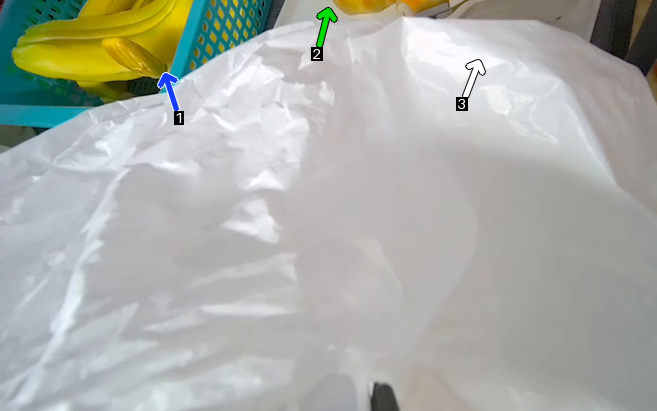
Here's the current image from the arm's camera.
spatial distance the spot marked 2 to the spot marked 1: 155 millimetres
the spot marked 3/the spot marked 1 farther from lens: The spot marked 1
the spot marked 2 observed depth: 366 millimetres
